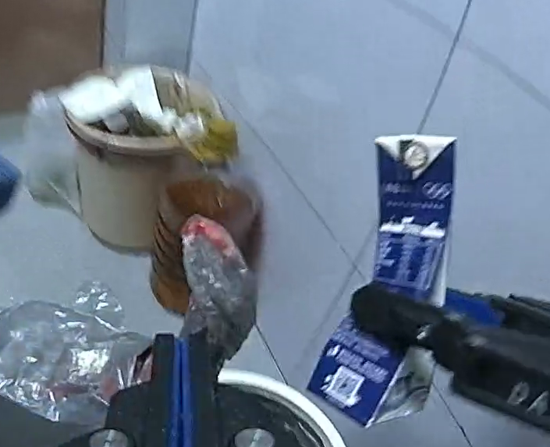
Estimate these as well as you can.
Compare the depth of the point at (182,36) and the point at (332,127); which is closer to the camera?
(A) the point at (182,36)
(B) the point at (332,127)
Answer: B
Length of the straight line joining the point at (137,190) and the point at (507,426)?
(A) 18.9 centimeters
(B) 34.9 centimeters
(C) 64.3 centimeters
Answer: C
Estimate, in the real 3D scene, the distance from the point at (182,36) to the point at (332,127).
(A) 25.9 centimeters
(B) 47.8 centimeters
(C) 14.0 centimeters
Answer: B
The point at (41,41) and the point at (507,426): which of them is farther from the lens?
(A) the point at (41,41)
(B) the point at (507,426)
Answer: A
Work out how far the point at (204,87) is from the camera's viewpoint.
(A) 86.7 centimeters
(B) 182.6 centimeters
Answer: A
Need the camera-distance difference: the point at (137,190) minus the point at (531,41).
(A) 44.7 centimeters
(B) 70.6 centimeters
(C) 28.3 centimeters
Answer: A
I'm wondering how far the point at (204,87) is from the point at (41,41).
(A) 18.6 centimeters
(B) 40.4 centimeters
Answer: B
